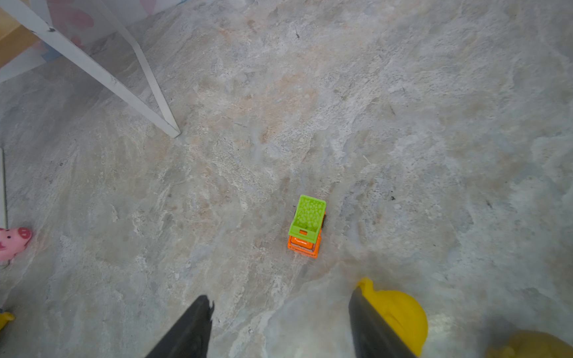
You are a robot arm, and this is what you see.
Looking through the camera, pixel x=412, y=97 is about 25 cm away.
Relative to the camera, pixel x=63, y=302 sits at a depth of 26 cm.
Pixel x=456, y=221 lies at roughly 20 cm from the camera.
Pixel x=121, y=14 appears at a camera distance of 40 cm.
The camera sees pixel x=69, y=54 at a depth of 17 cm.
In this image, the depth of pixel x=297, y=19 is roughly 31 cm.
